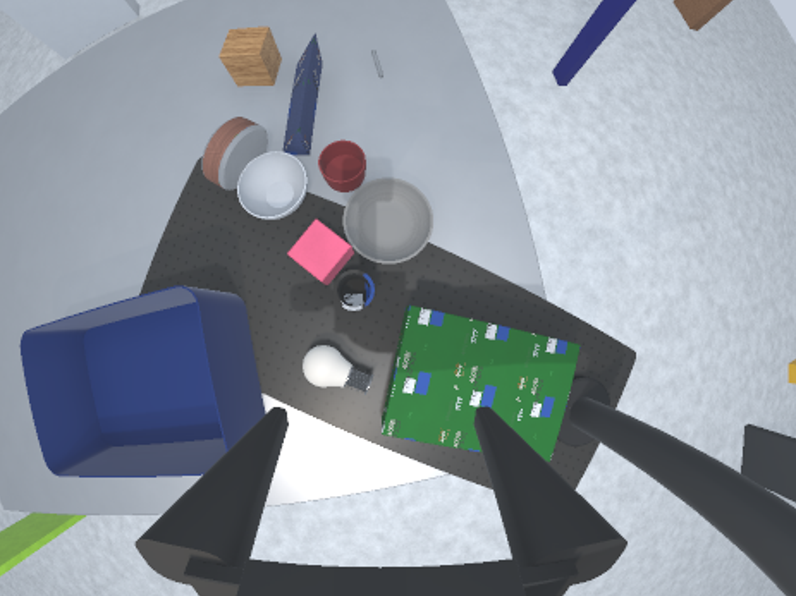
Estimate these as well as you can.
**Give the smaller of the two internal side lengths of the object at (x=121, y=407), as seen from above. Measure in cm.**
17 cm.

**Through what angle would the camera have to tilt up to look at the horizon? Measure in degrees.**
86°.

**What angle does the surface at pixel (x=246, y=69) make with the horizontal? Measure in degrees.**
90°.

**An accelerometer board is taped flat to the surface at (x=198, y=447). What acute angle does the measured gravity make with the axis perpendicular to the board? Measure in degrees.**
89°.

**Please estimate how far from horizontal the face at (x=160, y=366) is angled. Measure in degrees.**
0°.

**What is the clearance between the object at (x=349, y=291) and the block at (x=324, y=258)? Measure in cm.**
1 cm.

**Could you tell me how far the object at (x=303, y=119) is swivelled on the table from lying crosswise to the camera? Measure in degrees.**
86°.

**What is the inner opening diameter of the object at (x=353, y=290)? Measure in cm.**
4 cm.

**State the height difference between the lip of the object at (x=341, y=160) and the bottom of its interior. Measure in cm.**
3 cm.

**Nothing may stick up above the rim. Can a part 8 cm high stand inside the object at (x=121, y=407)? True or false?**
True.

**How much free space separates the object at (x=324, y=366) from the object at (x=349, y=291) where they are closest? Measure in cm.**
5 cm.

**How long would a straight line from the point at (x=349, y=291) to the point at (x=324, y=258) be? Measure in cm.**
6 cm.

